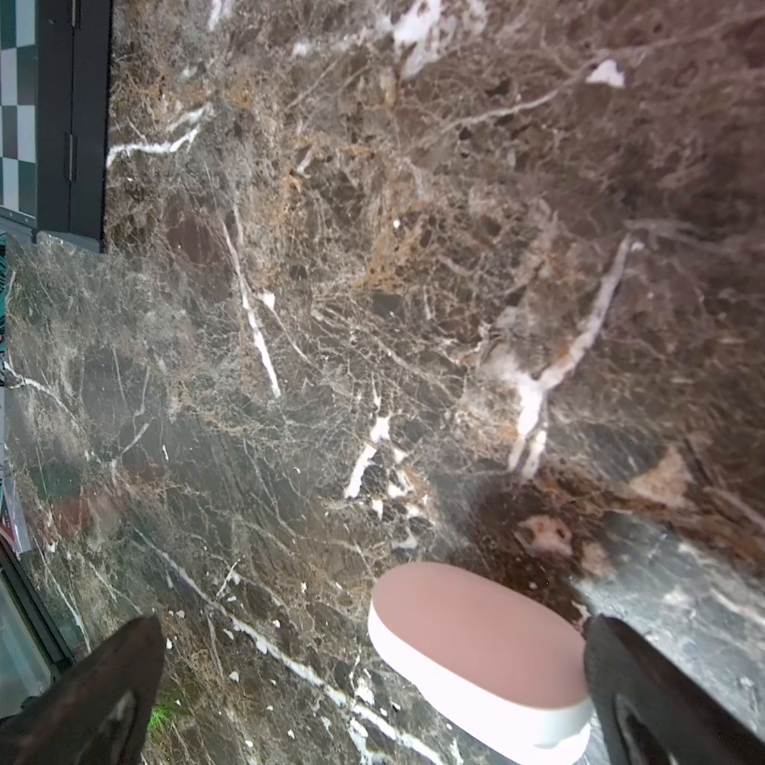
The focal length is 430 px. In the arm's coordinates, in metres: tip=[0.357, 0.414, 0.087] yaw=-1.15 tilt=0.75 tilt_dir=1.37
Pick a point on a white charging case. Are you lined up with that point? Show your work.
White charging case: at (488, 651)
Where the gripper would land, going straight down: (410, 604)
Offset right in the picture ≈ 0.019 m
Offset up in the picture ≈ -0.006 m
Picture right, in the arm's axes = (cos(yaw), sin(yaw)) = (cos(-1.15), sin(-1.15)) = (0.408, -0.913)
Picture up, in the arm's axes = (-sin(yaw), cos(yaw)) = (0.913, 0.408)
Move = offset right × picture right + offset up × picture up = 0.019 × (0.408, -0.913) + (-0.006) × (0.913, 0.408) = (0.002, -0.020) m
Goal = tip + move = (0.357, 0.414) + (0.002, -0.020) = (0.359, 0.394) m
Distance to move = √(0.002² + (-0.020)²) = 0.02010 m
Lined up (within 0.02 m)? 0.02010 ≥ 0.02, so no
